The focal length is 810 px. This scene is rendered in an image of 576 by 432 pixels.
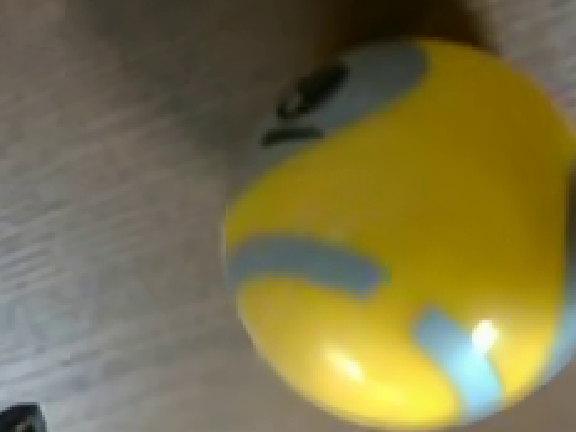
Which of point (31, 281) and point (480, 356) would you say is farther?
point (31, 281)

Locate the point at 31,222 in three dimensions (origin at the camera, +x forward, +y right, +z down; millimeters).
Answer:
(169, -51, 1)

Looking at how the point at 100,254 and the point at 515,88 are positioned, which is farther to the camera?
the point at 100,254

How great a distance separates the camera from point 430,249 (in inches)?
3.85

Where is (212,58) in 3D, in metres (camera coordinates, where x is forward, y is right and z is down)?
(0.142, -0.013, -0.028)

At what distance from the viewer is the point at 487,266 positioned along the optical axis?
0.098m

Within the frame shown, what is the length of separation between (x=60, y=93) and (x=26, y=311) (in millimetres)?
59

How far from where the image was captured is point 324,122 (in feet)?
0.347

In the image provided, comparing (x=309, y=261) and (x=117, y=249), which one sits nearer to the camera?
(x=309, y=261)

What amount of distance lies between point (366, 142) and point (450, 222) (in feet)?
0.048

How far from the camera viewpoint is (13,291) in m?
0.183

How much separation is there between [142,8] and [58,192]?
0.045 meters

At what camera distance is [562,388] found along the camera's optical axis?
0.192m

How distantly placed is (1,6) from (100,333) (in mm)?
80

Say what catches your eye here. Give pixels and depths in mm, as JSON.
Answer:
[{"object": "yellow ball", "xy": [408, 229], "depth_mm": 98}]

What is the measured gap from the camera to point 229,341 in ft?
0.620

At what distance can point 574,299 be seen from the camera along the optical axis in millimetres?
104

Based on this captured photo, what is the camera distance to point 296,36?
138 mm
